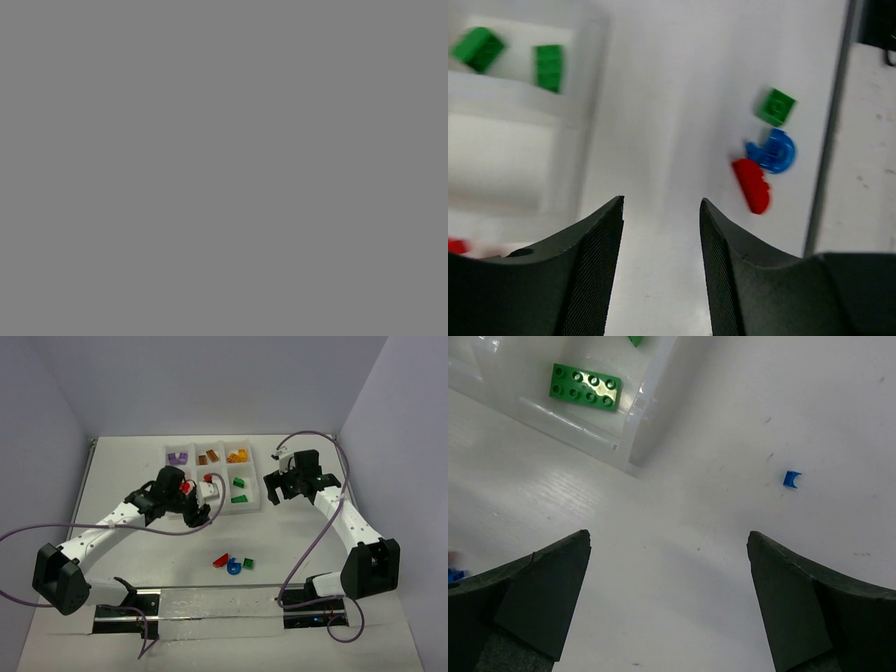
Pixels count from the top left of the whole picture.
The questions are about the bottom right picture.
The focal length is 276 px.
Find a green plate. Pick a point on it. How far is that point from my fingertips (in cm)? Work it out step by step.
Where the fingertips would meet: pixel (667, 537), depth ≈ 14.9 cm
Green plate: pixel (585, 386), depth ≈ 26.1 cm
Ahead = object depth − fingertip depth = 26.1 − 14.9 = 11.2 cm
Right of the fingertips ≈ -8.2 cm
Down from the fingertips ≈ -12.9 cm
Straight-line distance = √(ahead² + right² + down²) = √(11.2² + (-8.2)² + (-12.9)²) = 18.9 cm
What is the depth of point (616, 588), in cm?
30.4
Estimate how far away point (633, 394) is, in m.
0.272
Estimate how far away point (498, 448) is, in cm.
28.1
